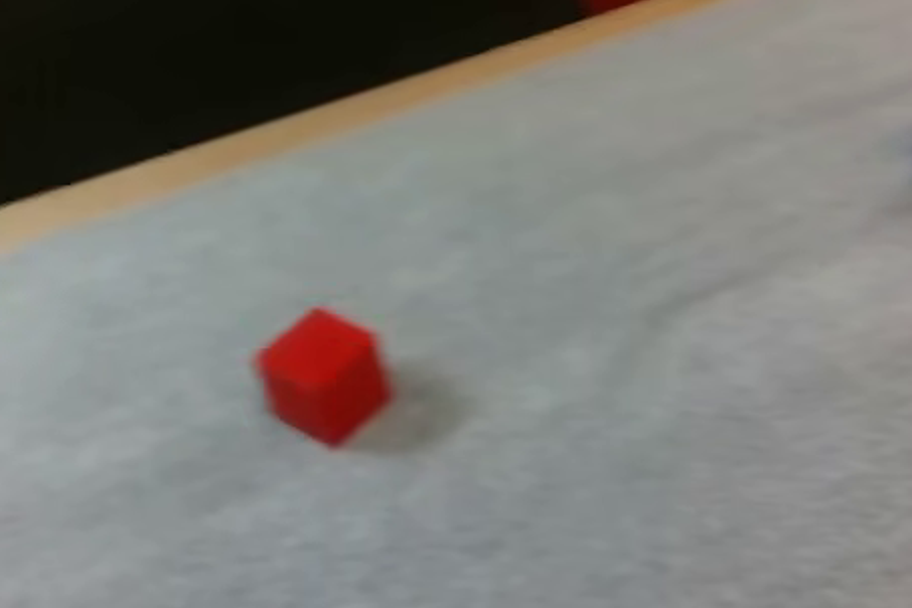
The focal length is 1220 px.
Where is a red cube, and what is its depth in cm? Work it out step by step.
Location: (321, 371)
Opposite edges: (288, 333), (366, 420)
Size in the image = √((366 - 288)² + (420 - 333)²) = 117 px
Physical size ≈ 5.0 cm
Depth = focal length × physical size / size in the image = 1220 × 5.0 / 117 = 52.1 cm
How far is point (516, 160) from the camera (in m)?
0.654
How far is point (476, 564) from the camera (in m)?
0.469
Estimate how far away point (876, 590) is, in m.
0.432
